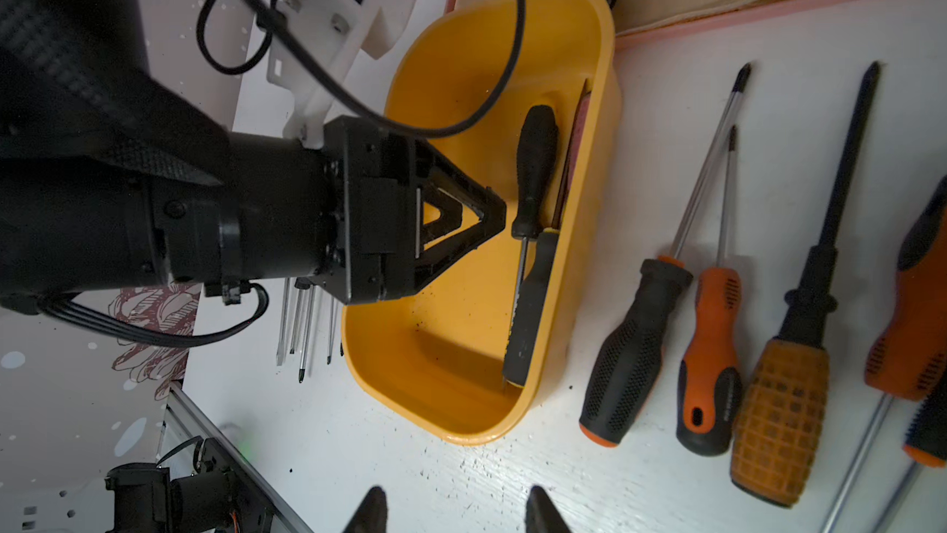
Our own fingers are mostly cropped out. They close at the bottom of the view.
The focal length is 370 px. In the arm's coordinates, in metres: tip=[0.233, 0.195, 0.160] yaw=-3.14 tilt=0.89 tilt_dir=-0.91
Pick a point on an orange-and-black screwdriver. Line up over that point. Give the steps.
Orange-and-black screwdriver: pixel (708, 374)
Spot straight below the gripper: (595, 441)
Offset right in the image ~ 0.052 m
Offset up in the image ~ 0.032 m
Image right, in the arm's axes = (cos(yaw), sin(yaw)) = (cos(-3.14), sin(-3.14)) = (-1.000, -0.002)
Image up, in the arm's axes = (-sin(yaw), cos(yaw)) = (0.002, -1.000)
Move = offset right * image right + offset up * image up = 0.052 * (-1.000, -0.002) + 0.032 * (0.002, -1.000) = (-0.052, -0.032) m
Target = tip + move = (0.233, 0.195) + (-0.052, -0.032) = (0.181, 0.163) m
Length of the move = sqrt((-0.052)**2 + (-0.032)**2) = 0.061 m
Lined up before moving (within 0.02 m)? 0.061 >= 0.02, so no
